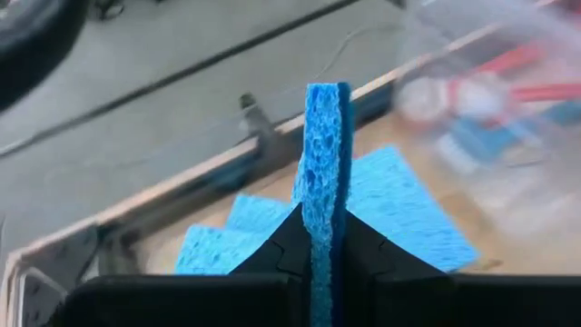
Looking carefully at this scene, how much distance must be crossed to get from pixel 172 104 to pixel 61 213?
28.55 inches

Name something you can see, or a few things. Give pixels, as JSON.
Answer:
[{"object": "blue sponge", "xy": [323, 163]}]

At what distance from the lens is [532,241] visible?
0.21 meters

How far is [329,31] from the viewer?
1.76 m

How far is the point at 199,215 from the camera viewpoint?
254 mm

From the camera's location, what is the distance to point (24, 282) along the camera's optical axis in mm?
224

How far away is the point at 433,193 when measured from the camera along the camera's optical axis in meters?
0.23

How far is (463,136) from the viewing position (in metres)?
0.23

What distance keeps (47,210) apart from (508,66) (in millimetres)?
1705

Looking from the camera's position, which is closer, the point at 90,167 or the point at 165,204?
the point at 165,204

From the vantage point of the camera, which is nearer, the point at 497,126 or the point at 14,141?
the point at 497,126

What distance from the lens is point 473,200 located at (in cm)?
22.7

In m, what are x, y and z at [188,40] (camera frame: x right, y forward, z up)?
(-0.671, 1.886, 0.812)

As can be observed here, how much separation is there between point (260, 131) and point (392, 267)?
0.22 meters

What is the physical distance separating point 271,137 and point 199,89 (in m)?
1.50

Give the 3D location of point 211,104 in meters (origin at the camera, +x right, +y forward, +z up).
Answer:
(-0.430, 1.552, 0.325)

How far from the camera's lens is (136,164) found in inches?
55.19

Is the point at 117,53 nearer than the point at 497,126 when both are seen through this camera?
No
